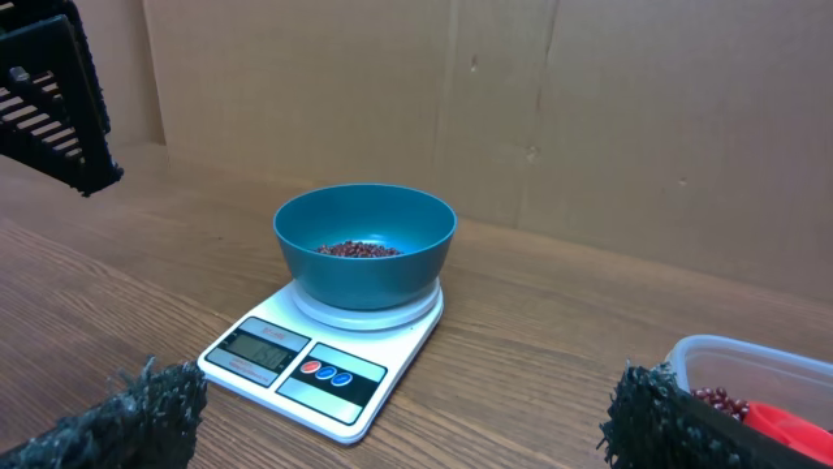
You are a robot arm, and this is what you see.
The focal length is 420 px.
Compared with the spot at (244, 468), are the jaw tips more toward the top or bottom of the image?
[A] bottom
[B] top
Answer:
[B]
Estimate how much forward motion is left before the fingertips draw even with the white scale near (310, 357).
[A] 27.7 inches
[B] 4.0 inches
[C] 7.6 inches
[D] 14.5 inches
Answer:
[C]
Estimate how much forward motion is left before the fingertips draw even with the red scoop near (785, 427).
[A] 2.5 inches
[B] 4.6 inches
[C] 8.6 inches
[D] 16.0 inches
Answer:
[B]
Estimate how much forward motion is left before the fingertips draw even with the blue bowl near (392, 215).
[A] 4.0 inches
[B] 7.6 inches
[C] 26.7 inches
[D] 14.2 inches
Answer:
[D]
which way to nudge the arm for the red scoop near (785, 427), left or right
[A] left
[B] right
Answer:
[B]
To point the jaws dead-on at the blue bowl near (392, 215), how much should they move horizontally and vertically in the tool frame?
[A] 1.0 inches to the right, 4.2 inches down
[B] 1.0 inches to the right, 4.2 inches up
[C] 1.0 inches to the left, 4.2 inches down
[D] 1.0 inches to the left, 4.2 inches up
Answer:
[C]
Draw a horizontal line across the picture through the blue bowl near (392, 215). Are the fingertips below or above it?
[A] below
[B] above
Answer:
[A]
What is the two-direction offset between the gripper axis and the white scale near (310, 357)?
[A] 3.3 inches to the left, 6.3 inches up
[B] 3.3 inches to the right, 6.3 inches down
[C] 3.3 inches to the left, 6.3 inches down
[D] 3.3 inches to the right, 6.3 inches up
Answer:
[C]
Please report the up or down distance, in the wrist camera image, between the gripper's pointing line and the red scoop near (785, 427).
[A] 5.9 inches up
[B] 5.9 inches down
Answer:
[B]
